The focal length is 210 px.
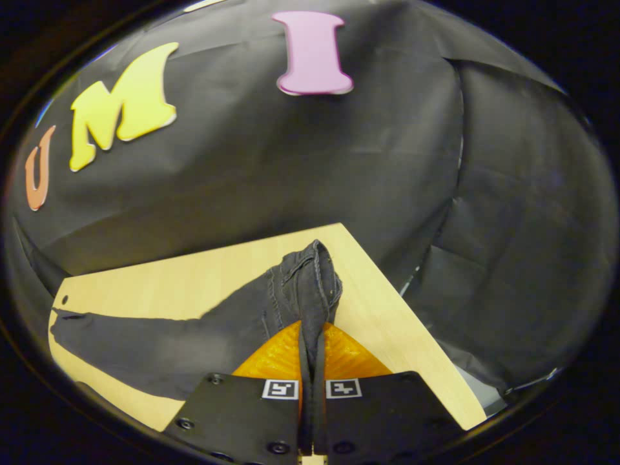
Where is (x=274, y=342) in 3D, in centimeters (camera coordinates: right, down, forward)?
(-2.1, 7.3, 10.4)

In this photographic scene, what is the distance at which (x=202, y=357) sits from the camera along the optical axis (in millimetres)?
217

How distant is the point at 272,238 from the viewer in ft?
1.64

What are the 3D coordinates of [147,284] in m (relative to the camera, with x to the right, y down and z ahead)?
(-0.395, 0.140, 0.372)

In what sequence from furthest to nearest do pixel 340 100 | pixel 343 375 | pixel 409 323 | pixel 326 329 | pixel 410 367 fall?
pixel 340 100 → pixel 409 323 → pixel 410 367 → pixel 326 329 → pixel 343 375

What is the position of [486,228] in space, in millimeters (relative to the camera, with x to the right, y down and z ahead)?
(531, -19, 453)

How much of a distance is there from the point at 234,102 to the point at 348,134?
0.843 ft

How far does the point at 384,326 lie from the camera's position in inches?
10.42

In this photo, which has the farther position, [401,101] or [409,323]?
[401,101]

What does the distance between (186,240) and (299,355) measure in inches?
18.38

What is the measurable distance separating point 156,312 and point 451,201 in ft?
2.74

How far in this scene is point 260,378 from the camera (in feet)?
0.20

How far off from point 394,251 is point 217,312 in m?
0.54

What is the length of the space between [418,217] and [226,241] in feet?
1.75

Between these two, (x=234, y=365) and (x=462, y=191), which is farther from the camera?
(x=462, y=191)

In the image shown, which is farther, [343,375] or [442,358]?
[442,358]

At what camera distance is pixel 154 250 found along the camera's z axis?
430 mm

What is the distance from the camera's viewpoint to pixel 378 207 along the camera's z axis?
1.728 feet

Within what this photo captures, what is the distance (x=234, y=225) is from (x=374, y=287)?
33.9cm

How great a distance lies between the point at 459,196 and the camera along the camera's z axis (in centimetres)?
50.3

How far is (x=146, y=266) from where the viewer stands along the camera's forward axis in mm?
431

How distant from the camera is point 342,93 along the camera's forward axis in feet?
1.14

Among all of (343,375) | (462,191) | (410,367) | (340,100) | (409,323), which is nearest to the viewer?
(343,375)
